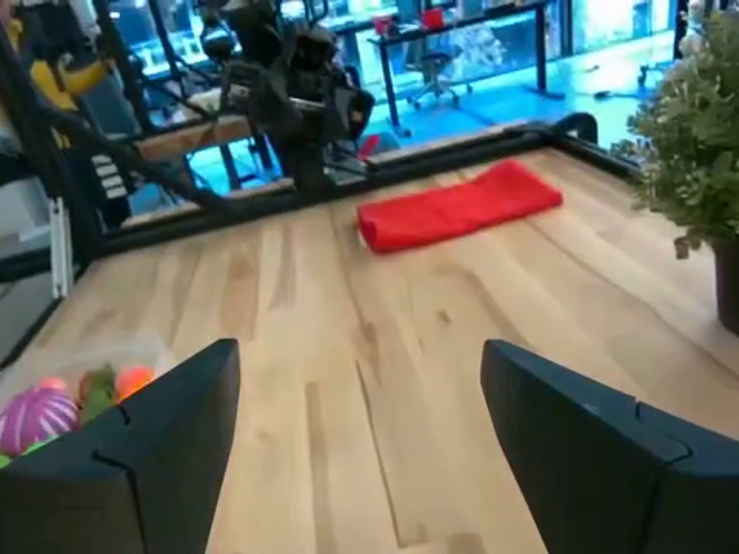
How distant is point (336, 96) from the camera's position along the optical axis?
0.586 meters

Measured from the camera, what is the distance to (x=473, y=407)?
0.351 meters

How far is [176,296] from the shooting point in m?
0.586

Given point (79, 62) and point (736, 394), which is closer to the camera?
point (736, 394)

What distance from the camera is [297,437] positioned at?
1.152 feet

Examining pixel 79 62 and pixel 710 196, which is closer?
pixel 710 196

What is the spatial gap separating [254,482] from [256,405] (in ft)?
0.249

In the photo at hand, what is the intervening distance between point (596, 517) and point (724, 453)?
0.020 m

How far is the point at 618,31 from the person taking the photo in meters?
5.336

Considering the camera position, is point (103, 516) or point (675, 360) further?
point (675, 360)

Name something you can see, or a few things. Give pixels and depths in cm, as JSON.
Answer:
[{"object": "tub", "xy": [53, 414], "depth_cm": 33.9}]

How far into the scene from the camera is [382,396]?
1.229ft

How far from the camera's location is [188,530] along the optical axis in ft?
0.241

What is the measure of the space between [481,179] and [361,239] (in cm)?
19.4

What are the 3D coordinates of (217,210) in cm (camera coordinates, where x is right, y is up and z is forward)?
(-23.6, 10.4, 76.2)

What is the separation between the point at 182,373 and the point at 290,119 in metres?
0.517

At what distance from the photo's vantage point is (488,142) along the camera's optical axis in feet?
2.693

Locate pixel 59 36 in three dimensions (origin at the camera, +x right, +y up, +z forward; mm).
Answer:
(-1178, 916, 1794)
